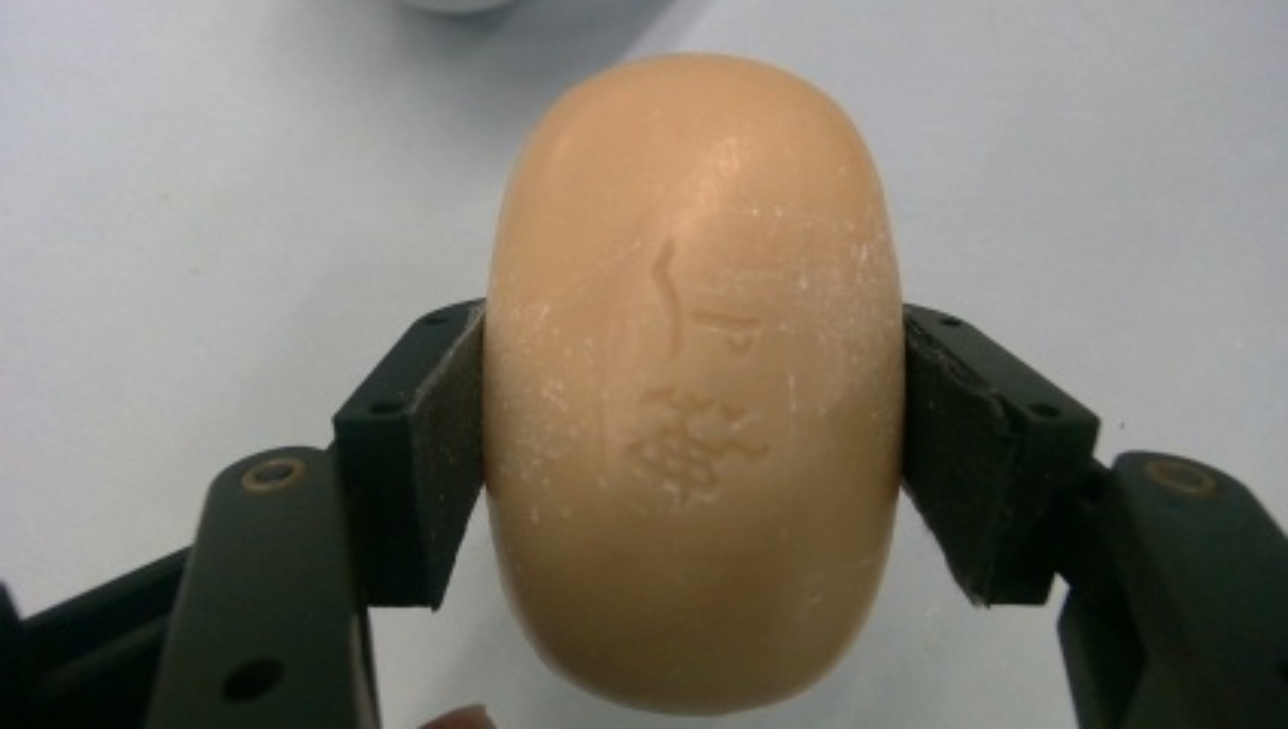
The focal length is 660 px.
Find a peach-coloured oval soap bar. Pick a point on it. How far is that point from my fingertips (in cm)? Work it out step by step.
Where the fingertips would meet: at (673, 336), depth ≈ 10.8 cm
Peach-coloured oval soap bar: at (694, 338), depth ≈ 7.3 cm
Ahead = object depth − fingertip depth = 7.3 − 10.8 = -3.5 cm
Right of the fingertips ≈ 0.1 cm
Down from the fingertips ≈ 0.2 cm
Total distance = √(ahead² + right² + down²) = √((-3.5)² + 0.1² + 0.2²) = 3.5 cm
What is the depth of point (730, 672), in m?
0.080
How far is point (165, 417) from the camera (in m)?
0.170
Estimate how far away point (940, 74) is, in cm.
18.1
